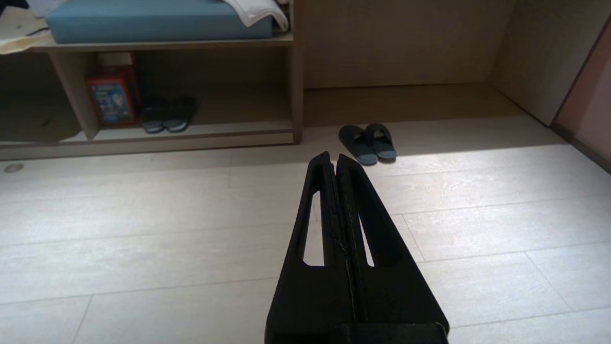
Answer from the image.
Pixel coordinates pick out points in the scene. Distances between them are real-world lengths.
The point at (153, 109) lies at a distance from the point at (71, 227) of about 0.58 metres.
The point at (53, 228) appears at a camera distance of 1.02 metres.
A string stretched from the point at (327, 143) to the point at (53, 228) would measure 1.00 metres.
